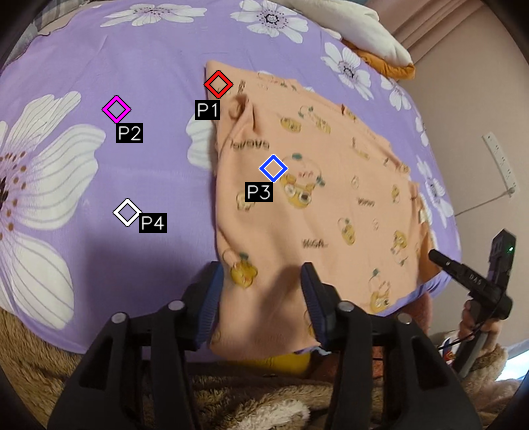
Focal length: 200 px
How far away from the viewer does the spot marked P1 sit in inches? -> About 7 inches
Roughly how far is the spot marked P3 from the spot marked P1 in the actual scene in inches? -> About 4 inches
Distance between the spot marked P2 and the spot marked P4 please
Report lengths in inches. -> About 4 inches
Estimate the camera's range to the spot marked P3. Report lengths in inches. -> About 6 inches
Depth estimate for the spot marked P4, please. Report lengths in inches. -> About 4 inches
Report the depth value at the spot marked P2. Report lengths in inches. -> About 5 inches
